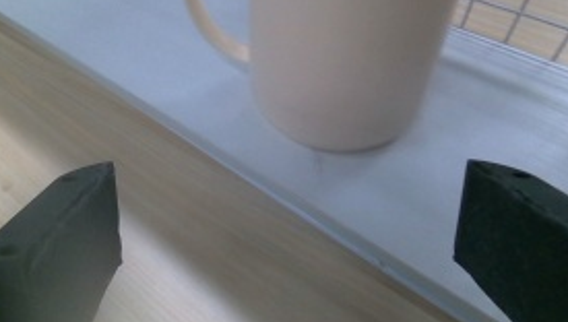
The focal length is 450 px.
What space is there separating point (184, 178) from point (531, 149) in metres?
0.162

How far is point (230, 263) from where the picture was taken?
19.0 cm

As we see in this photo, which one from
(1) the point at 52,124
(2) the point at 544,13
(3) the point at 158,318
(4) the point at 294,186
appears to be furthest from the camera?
(2) the point at 544,13

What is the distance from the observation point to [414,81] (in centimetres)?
18.7

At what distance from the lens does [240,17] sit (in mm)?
276

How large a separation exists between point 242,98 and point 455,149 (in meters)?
0.106

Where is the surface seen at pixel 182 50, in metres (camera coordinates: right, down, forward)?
(-0.059, -0.064, 0.255)

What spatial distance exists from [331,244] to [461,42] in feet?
0.479

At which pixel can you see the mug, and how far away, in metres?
(350, 36), 0.158 metres

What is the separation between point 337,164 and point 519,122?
0.093 meters

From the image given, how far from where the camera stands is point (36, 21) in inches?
10.72

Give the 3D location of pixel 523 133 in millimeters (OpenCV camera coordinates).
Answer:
(113, -13, 220)

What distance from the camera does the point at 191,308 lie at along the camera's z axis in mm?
177

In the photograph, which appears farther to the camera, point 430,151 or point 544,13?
point 544,13

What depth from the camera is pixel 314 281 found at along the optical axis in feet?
0.611

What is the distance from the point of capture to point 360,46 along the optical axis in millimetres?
161

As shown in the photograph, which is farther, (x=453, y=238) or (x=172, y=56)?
(x=172, y=56)

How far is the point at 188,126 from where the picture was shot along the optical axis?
0.716ft
